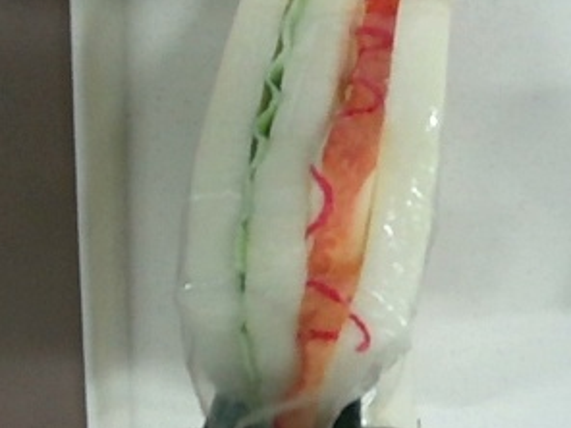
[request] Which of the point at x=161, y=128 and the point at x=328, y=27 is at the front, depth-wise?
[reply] The point at x=328, y=27.
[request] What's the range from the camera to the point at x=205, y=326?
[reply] 13.2 centimetres.
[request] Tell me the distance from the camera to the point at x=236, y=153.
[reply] 14.4 centimetres.
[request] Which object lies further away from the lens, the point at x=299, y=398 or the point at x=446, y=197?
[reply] The point at x=446, y=197.
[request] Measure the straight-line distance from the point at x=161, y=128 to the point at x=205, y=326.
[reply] 10.0 centimetres.
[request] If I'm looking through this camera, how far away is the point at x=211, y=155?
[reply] 14.5 centimetres.
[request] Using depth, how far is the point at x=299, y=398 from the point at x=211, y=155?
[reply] 4.8 centimetres.
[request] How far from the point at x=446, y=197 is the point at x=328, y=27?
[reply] 9.0 centimetres.
